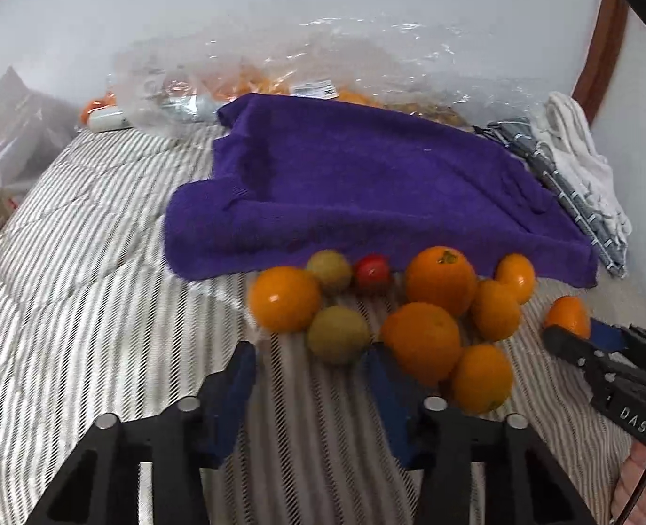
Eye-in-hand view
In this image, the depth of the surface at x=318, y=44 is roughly 32 cm.
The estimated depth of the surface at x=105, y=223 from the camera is 16 cm.
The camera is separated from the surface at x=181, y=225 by 13 cm.
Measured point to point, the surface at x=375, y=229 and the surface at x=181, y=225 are 10 cm apart.
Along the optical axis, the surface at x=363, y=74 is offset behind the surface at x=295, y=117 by 7 cm.
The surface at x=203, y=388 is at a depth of 8 cm.
